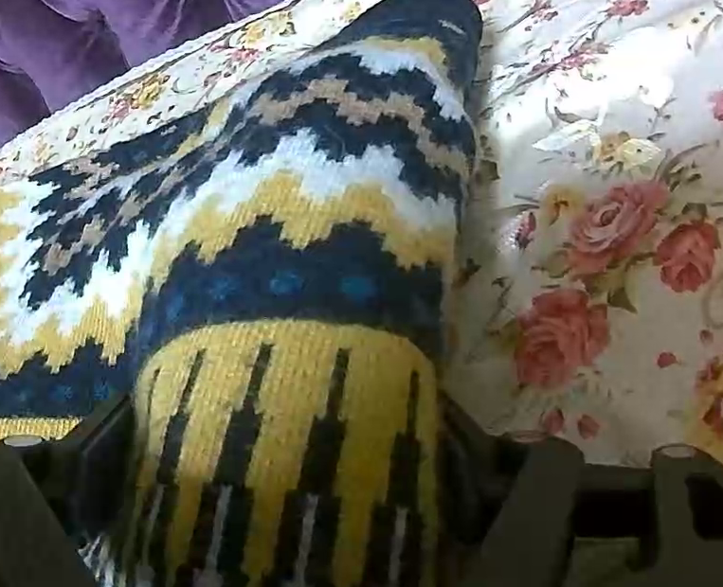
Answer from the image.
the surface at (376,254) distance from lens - 0.12 m
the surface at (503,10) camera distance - 0.25 m
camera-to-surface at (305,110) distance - 0.15 m
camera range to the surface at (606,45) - 0.19 m
